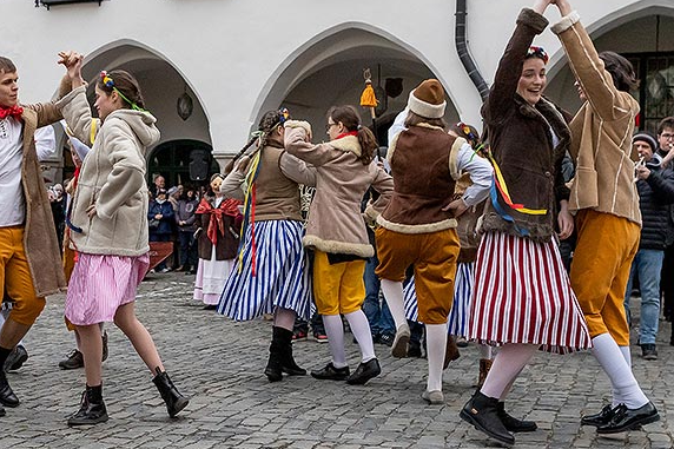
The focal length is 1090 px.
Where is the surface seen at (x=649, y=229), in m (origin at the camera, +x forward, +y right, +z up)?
(8.81, 2.48, -0.04)

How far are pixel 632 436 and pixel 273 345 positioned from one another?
2.56 meters

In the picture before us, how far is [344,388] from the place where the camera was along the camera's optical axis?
6.96m

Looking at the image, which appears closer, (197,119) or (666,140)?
(666,140)

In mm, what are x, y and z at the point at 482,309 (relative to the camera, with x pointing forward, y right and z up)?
(5214, 687, -401)

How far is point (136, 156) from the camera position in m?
5.67

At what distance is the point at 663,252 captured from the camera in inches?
368

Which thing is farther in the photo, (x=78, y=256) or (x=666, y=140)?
(x=666, y=140)

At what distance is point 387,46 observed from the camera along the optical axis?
18286mm

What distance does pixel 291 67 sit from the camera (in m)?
18.5

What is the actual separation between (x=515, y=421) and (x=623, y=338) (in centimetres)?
68

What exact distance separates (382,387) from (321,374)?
0.48 metres

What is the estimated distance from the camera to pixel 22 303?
590 centimetres

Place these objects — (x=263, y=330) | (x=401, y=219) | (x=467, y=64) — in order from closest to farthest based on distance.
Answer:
(x=401, y=219), (x=263, y=330), (x=467, y=64)

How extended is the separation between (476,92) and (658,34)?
3153 mm

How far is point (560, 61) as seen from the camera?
1655 cm

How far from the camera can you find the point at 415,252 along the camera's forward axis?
651 centimetres

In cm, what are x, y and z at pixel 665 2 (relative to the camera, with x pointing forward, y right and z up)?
(1555, 461, 312)

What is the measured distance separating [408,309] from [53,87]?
1381 centimetres

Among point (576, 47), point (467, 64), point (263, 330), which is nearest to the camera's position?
point (576, 47)

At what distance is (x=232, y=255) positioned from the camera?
13.2 metres

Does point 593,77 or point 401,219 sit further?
point 401,219

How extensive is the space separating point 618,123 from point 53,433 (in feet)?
10.4
